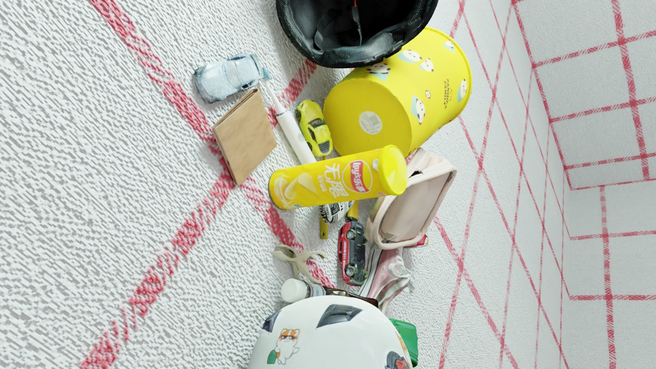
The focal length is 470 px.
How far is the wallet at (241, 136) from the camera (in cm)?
69.4
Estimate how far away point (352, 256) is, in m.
0.850
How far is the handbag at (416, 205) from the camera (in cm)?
90.7
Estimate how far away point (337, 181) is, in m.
0.675
